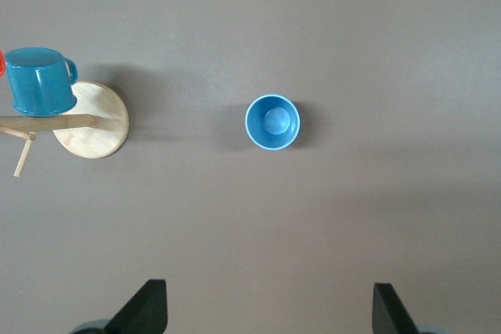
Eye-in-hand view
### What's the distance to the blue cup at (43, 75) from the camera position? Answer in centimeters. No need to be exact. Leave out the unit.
44

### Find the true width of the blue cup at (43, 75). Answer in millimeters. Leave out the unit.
93

